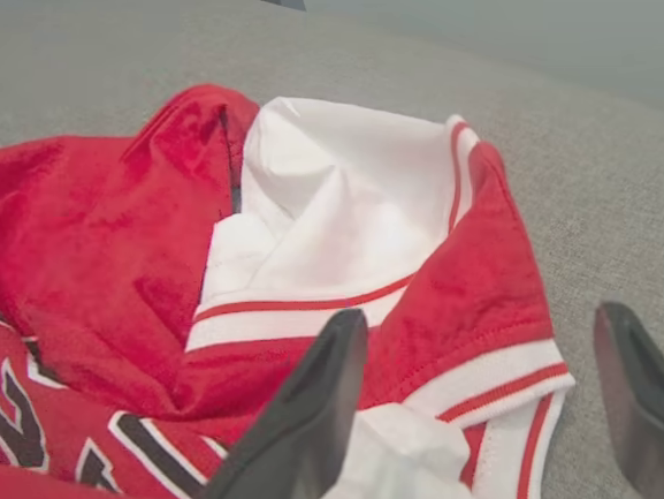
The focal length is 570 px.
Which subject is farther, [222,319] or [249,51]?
[249,51]

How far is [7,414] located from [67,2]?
0.419 m

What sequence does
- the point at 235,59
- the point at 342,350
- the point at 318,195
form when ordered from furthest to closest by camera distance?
the point at 235,59 → the point at 318,195 → the point at 342,350

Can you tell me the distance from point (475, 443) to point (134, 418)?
0.105m

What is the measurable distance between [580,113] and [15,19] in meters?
0.456

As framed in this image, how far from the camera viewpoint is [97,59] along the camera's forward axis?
0.432 meters

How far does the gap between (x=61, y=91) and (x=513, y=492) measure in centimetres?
36.7

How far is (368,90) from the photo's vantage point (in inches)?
13.95

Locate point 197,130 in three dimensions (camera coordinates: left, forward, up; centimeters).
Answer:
(6.1, 28.9, 5.6)

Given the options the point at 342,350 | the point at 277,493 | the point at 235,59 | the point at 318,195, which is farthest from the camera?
the point at 235,59

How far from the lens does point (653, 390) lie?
0.245ft

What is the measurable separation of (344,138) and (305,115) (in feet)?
0.065

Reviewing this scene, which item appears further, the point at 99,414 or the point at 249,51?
the point at 249,51

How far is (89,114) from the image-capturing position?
0.377 meters

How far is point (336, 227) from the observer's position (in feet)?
0.734

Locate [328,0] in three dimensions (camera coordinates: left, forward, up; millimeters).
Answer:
(4, 827, 356)

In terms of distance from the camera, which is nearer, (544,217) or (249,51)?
(544,217)

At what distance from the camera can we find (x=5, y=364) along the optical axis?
22.2 centimetres

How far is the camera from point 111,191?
10.79 inches

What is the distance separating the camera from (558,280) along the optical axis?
0.226 metres

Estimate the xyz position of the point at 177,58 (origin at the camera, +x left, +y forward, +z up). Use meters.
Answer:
(0.102, 0.417, 0.130)

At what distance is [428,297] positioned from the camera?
191mm

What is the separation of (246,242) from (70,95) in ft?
0.743
